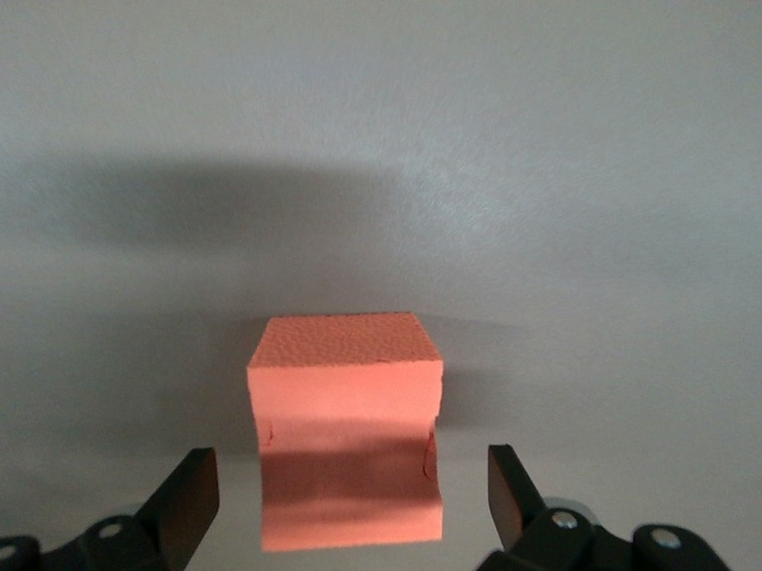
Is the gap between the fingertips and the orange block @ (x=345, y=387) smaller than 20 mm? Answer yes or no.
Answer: No
